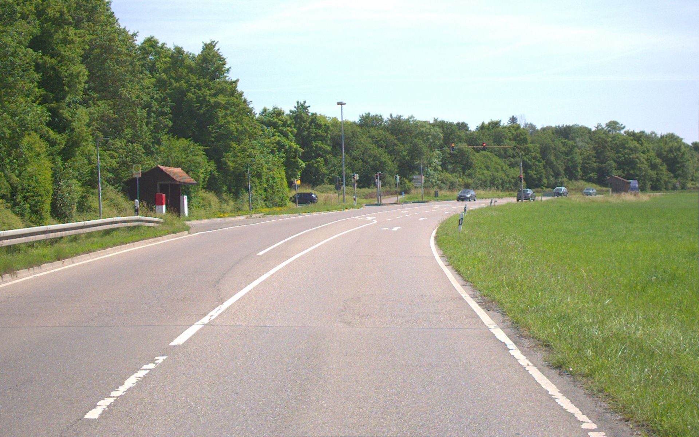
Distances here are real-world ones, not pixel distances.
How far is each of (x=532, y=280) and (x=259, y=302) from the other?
4954 millimetres

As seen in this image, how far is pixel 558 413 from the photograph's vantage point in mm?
8763

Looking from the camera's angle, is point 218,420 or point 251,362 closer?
point 218,420

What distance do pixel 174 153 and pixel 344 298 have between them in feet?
205

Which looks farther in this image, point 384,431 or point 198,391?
point 198,391

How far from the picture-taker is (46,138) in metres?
48.6

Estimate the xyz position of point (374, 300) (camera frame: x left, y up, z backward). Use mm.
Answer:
(-394, -1238, -18049)

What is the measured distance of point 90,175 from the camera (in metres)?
58.4

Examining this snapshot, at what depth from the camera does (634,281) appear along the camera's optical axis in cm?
1986

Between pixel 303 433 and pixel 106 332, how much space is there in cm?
621

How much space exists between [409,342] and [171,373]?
3250 mm

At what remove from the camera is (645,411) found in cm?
855

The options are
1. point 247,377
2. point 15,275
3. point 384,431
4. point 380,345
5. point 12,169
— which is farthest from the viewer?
point 12,169

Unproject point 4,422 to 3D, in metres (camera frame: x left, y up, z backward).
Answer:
(2.26, -1.37, -8.25)

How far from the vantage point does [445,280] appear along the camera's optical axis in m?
22.7

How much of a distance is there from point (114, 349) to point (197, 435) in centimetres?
432

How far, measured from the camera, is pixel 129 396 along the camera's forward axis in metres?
9.28

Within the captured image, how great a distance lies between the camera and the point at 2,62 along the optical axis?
4273 centimetres

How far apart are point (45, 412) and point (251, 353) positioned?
3.50m

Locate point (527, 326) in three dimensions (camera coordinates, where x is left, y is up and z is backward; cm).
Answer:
(-207, -128, -1437)

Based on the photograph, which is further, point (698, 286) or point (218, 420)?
point (698, 286)

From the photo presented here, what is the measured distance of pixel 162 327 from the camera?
46.0ft

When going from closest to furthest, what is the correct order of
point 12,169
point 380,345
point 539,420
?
point 539,420
point 380,345
point 12,169
